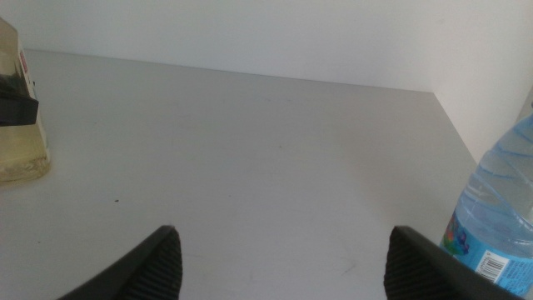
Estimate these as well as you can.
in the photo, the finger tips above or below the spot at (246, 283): Above
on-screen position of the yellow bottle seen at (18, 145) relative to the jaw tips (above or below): Above
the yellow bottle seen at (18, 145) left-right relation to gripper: Left
